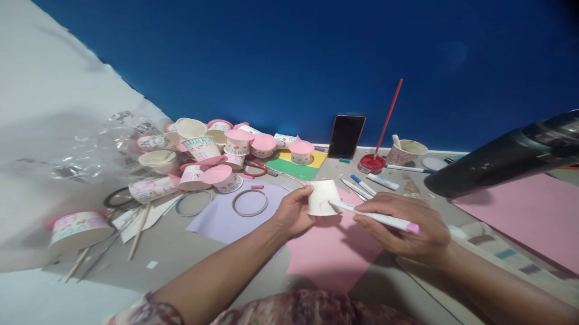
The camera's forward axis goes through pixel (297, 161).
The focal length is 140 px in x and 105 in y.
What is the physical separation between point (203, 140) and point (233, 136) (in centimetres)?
6.6

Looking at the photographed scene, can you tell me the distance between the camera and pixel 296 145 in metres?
0.386

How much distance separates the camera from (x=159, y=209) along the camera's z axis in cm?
34.7

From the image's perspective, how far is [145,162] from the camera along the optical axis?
0.313 meters

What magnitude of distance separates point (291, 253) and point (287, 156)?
1.038ft

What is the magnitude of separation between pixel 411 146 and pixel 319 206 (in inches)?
13.85

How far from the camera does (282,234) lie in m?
0.251

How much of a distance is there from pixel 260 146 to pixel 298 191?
210mm

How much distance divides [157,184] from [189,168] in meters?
0.076

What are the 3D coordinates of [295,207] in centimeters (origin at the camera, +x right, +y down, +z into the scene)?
(-0.4, 10.9, 25.4)

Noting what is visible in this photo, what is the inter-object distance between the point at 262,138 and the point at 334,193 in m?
0.268

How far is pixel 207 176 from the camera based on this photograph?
326 mm

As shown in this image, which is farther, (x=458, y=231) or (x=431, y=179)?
(x=431, y=179)

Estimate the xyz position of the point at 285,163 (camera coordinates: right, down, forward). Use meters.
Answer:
(-0.042, 0.011, 0.488)

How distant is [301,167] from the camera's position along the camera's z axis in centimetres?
49.5

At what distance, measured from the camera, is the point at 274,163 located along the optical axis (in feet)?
1.579

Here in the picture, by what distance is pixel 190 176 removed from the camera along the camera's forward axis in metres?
0.339

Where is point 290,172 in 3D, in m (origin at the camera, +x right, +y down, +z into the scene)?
(-0.026, 0.049, 0.493)

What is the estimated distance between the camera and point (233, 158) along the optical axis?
383 millimetres
